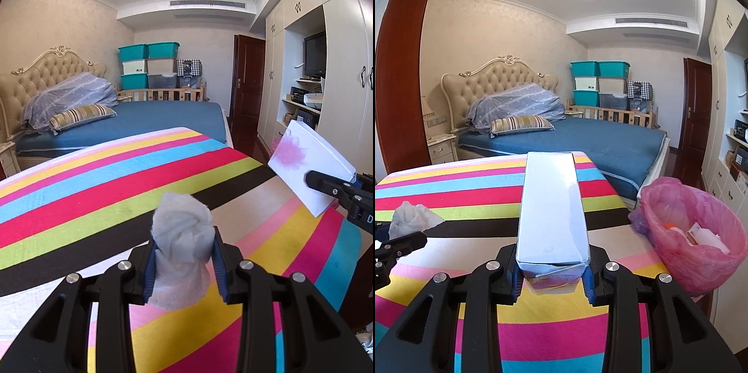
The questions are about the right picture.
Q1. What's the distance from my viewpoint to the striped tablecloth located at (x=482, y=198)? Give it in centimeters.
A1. ~32.7 centimeters

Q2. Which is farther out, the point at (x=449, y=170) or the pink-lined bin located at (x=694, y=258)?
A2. The point at (x=449, y=170)

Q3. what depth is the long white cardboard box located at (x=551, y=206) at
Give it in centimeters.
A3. ~9.5 centimeters

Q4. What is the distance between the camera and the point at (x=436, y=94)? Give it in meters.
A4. ~1.435 meters

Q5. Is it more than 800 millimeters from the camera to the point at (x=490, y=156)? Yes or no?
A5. Yes

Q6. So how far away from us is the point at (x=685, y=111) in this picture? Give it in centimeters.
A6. ~270.6 centimeters

